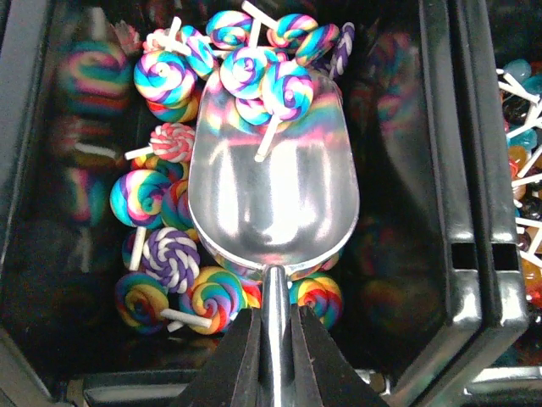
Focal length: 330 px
Operator: For this image, determine the depth of pixel <190, 332>. No need to be exact.
Robot: around 13 centimeters
Operator: What distance separates pixel <481, 181> from the camera? No need to be exact.
Robot: around 9 centimeters
Operator: Please estimate how far pixel <190, 332> lies from pixel <323, 31>. No need to be exact.
Robot: around 14 centimeters
Operator: How much distance separates the camera from pixel <512, 107>? No need to be exact.
Robot: around 17 centimeters
Operator: I'd like to know the distance between pixel <512, 107> and pixel <517, 46>. No need to be exact.
Robot: around 3 centimeters
